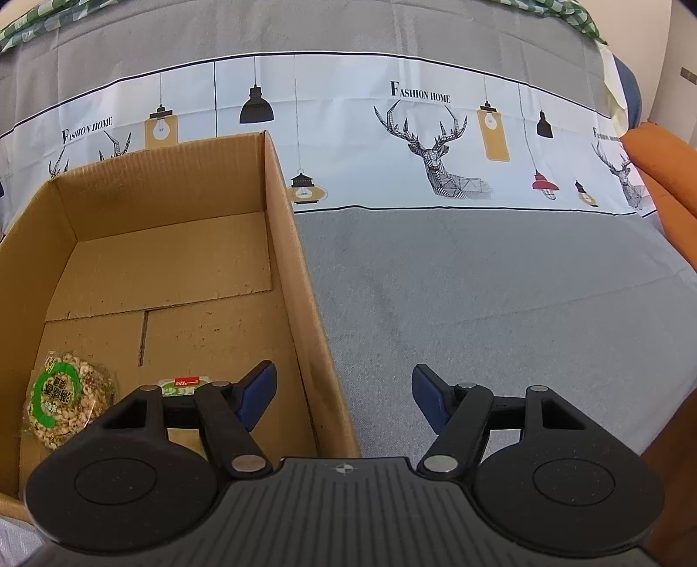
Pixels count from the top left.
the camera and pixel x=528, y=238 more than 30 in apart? No.
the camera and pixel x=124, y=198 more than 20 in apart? No.
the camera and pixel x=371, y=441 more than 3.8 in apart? Yes.
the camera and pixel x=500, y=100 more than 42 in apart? No.
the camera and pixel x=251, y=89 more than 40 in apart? No.
